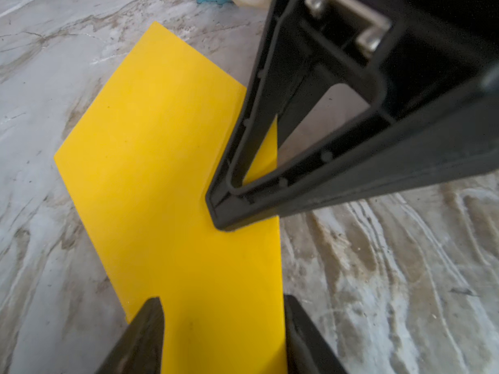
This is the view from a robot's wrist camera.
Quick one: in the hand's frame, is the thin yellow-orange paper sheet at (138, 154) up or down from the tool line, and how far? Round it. 0.03 metres up
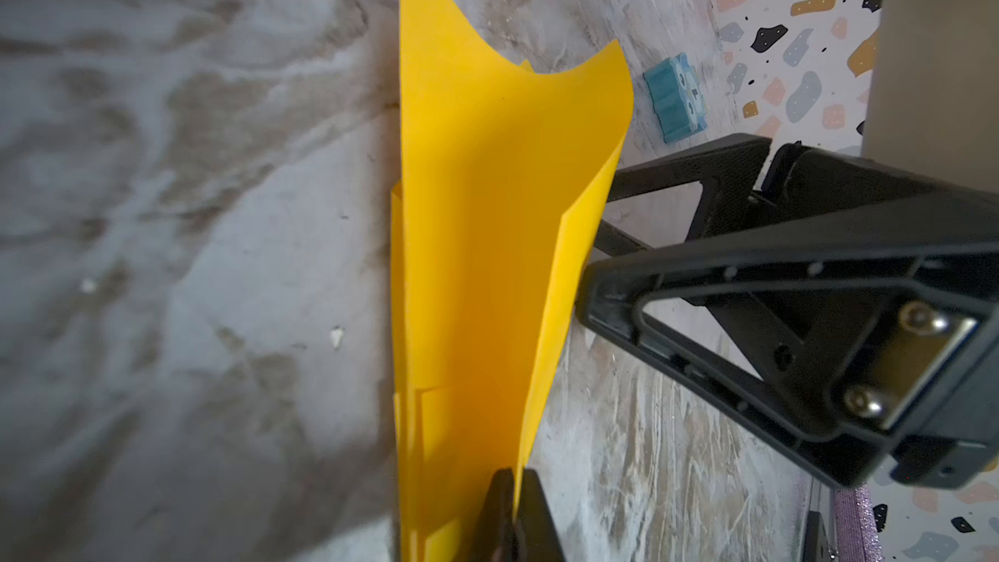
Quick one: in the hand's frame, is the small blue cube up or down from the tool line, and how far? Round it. 0.09 metres up
